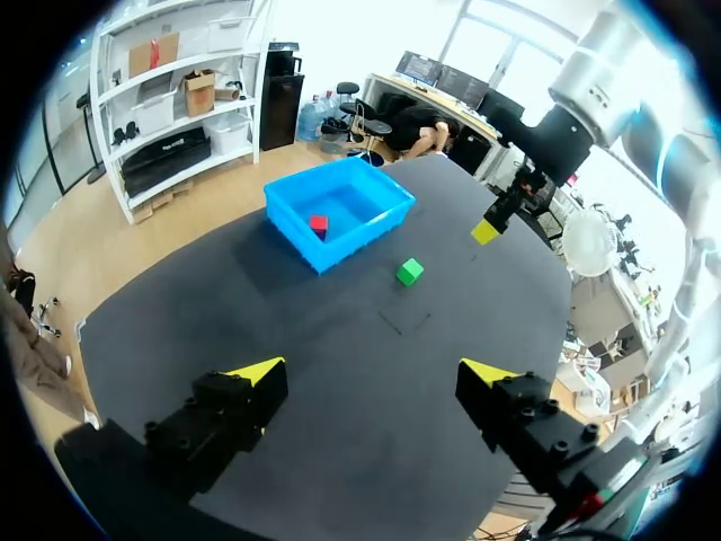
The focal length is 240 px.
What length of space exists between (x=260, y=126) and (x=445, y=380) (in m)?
2.03

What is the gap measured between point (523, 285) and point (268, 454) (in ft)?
2.01

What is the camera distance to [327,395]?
0.27 meters

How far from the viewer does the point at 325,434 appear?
0.770 ft

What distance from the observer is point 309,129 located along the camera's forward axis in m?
1.81

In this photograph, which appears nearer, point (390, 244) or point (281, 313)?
point (281, 313)

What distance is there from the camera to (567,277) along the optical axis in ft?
2.05

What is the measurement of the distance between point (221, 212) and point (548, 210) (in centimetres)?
246.5

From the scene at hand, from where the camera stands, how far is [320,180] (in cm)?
42.7

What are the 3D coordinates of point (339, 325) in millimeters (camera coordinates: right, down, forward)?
(-44, 69, 326)

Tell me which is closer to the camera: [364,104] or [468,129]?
[364,104]

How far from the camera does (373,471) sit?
0.724ft

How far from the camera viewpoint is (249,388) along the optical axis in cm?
6.8

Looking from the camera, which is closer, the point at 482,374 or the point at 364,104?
the point at 482,374

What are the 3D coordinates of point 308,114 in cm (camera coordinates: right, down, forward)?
(-56.2, -143.2, 169.6)

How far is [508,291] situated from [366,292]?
0.34 metres

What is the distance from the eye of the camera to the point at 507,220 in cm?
21.5

